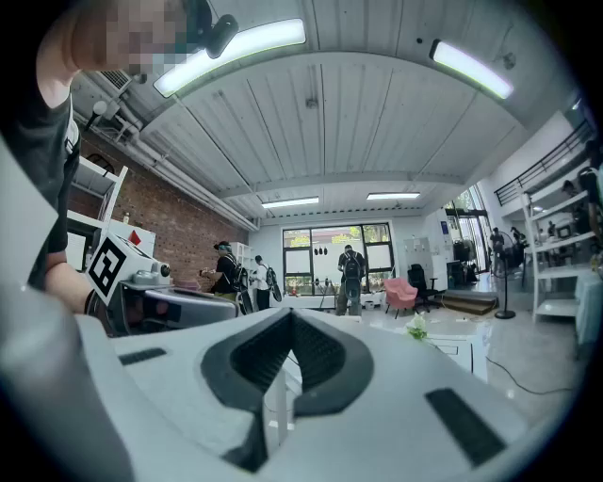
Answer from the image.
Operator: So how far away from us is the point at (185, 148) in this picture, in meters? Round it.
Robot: 1.60 meters.
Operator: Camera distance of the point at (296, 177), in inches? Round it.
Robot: 102 inches.
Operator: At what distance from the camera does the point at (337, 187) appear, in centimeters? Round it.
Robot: 292 centimeters.
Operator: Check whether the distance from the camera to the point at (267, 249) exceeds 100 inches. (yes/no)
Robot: Yes.
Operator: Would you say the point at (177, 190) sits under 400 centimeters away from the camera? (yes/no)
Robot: Yes.
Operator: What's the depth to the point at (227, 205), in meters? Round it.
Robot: 2.93 meters.
